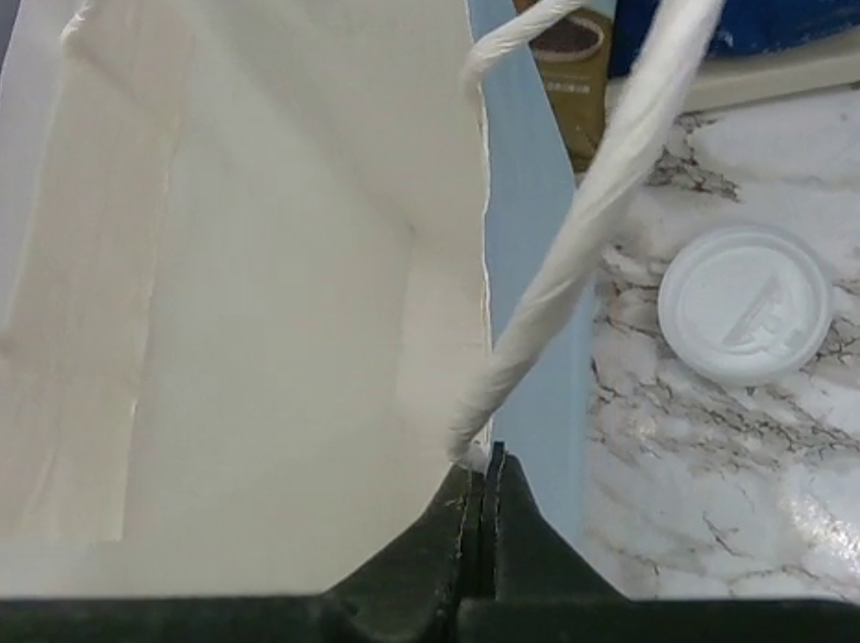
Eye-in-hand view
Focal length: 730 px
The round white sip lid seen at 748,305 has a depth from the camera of 408mm.
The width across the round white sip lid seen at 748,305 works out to 93mm.
